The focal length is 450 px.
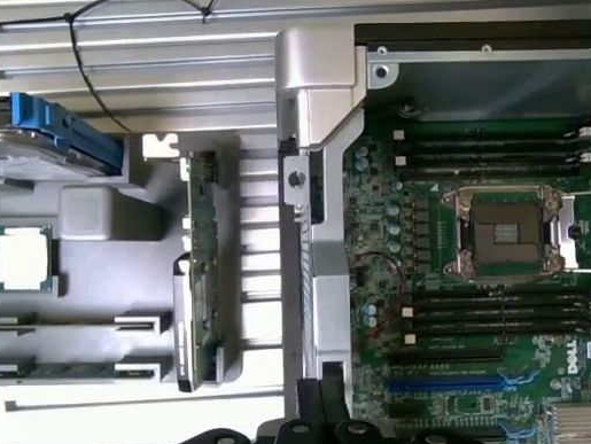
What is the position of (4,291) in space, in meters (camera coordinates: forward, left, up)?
(0.352, 0.233, -0.056)

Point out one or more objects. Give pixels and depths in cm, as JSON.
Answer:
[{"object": "ram", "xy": [137, 321], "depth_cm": 34.5}, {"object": "grey holder", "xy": [92, 225], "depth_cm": 23.0}, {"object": "loose processor chip", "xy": [24, 258], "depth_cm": 34.9}, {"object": "hard drive", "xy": [22, 135], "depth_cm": 22.8}]

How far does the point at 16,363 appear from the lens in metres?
0.34

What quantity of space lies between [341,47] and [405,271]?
203mm

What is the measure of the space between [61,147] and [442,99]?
24.9 cm

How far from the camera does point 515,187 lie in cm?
36.7

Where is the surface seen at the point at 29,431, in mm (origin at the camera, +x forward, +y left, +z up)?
(369, 224, -177)

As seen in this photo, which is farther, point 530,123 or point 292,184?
point 530,123

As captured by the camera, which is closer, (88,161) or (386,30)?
(386,30)

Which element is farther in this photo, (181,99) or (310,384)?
(181,99)

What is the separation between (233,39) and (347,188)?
0.16 metres

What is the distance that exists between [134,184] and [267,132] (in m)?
0.12

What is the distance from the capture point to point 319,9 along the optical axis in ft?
1.27

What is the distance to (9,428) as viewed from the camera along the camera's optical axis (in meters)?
0.37

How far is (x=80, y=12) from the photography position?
0.38 metres

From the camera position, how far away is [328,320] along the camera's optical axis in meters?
0.21

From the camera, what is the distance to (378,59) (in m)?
0.21

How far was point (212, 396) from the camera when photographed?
0.37m
